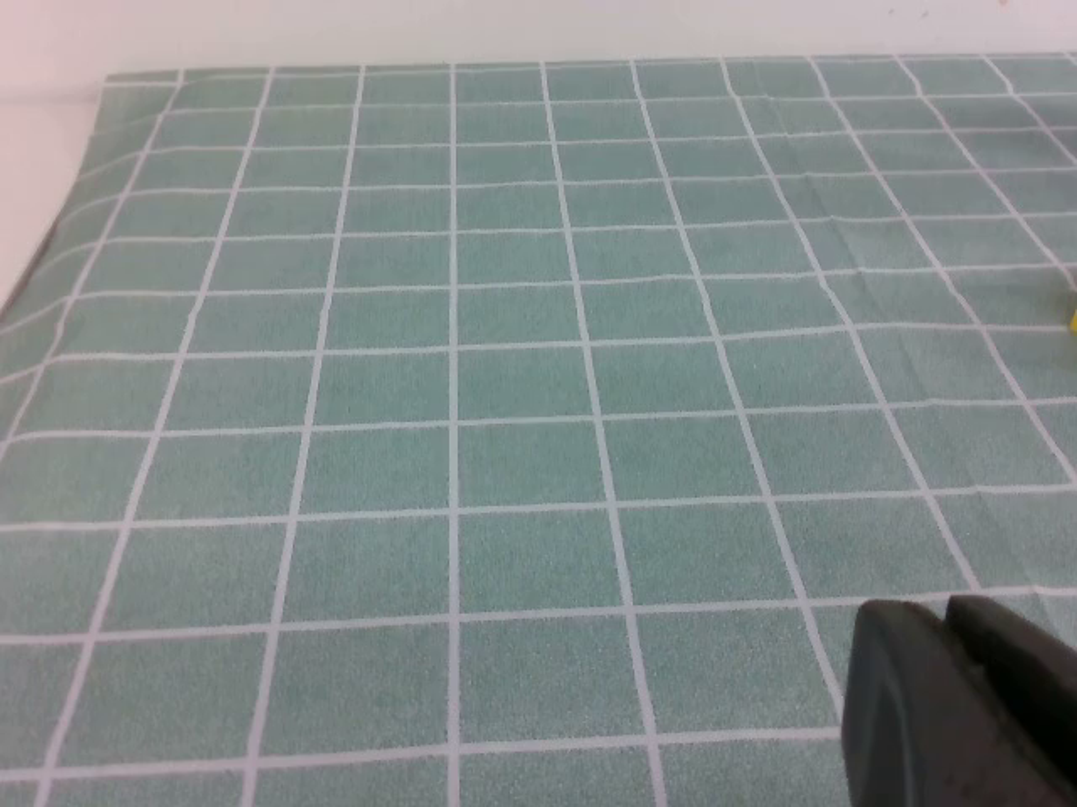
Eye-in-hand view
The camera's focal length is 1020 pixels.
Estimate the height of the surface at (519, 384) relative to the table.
0 millimetres
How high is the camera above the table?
219 millimetres
